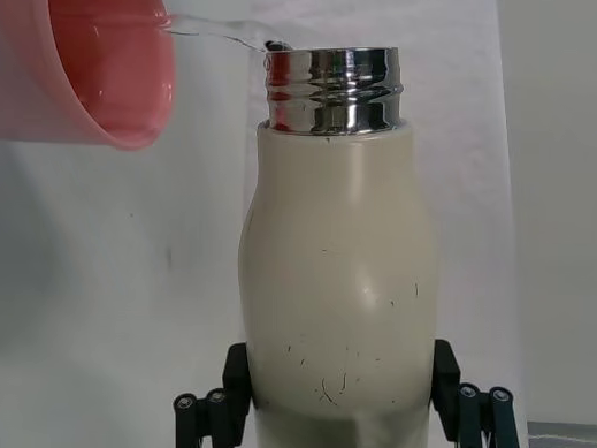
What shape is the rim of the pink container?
Round
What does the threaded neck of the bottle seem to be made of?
It seems to be made of shiny metal.
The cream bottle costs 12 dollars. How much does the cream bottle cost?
The cream bottle costs 12 dollars.
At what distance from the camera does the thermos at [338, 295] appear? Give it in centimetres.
about 13 centimetres
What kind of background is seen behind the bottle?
A plain, pale surface
